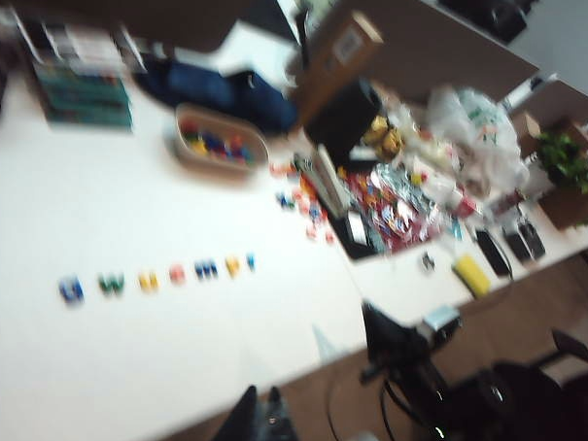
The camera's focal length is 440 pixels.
Need to know the nearer one: the spot at (414, 63) or the spot at (549, 294).
spot at (414, 63)

For this image, determine the depth of the spot at (100, 403). I need it in metres. Leave out the unit.
0.492

How far off is the spot at (423, 41) from whoever took this picture in metres? Leave out the unit.
1.193

How far from the camera would you say the spot at (16, 270) is in metres? Leave out the unit.
0.519

The spot at (202, 160) is how far from the camera in metres? Leave out the unit.
0.768

Distance between the spot at (16, 270) and the spot at (202, 160) please
I need it in metres. Leave out the unit.
0.339

how far away is the spot at (423, 41) from the spot at (414, 63)
I need it in metres. Leave out the unit.
0.081

How much distance lies between the spot at (100, 403) and the spot at (549, 294), point to point in metres? Leave out the unit.
3.703

